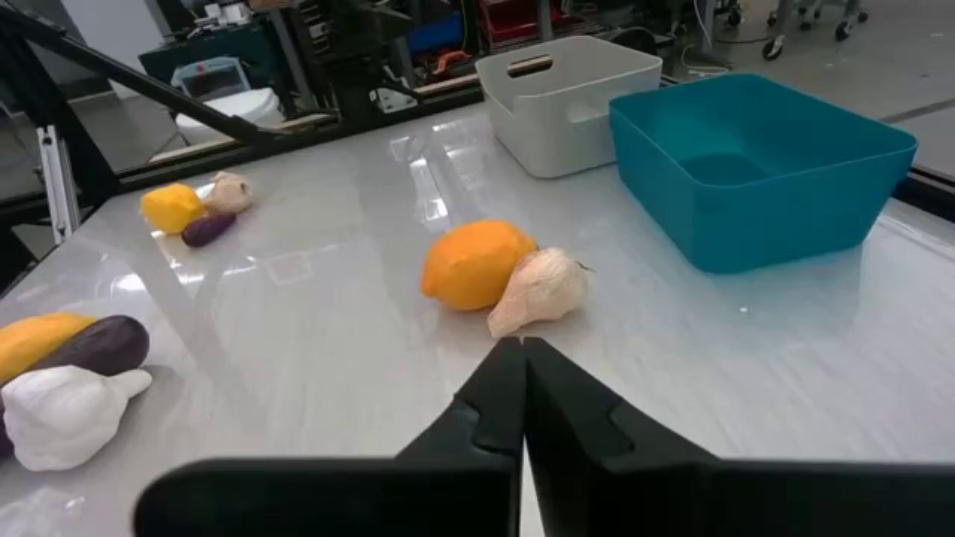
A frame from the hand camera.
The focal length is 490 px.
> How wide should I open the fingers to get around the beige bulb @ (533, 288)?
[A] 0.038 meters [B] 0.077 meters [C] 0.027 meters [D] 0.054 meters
A
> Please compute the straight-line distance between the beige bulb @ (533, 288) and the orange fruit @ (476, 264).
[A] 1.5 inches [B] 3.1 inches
A
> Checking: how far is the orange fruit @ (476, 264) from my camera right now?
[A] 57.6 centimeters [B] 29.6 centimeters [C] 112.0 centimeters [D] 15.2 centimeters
B
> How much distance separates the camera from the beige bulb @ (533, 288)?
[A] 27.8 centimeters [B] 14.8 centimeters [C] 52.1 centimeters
A
